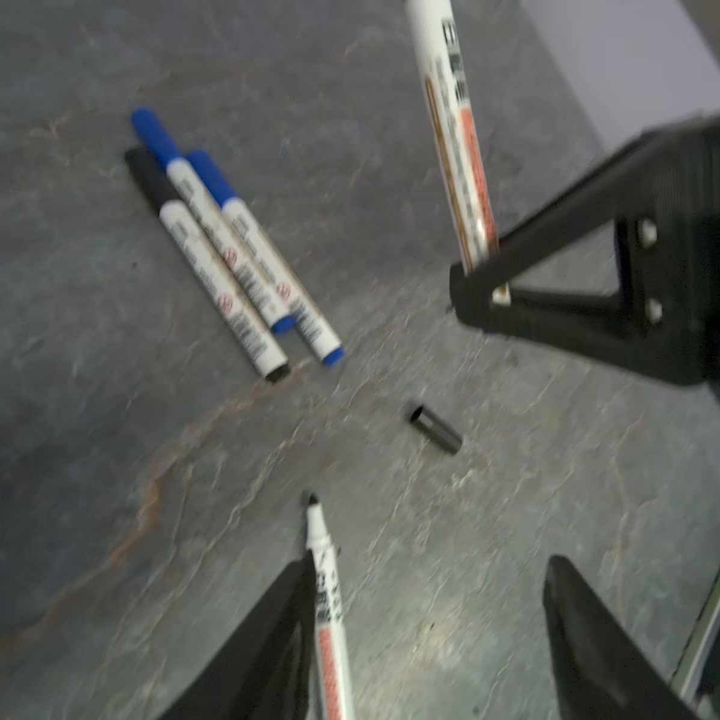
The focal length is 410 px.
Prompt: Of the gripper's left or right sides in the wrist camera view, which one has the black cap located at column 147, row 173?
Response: left

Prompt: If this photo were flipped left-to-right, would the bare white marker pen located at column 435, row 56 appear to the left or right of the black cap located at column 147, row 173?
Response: left

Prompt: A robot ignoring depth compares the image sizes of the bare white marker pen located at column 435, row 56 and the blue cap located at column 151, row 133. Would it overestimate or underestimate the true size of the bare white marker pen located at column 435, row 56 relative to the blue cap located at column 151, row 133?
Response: overestimate

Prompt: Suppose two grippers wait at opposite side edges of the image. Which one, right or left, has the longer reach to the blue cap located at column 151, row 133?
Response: right

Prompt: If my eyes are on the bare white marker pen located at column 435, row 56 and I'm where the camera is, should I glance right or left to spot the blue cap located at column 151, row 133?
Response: left

